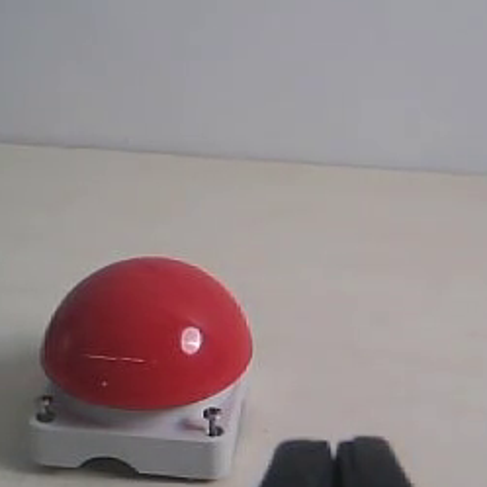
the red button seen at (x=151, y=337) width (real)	9 cm
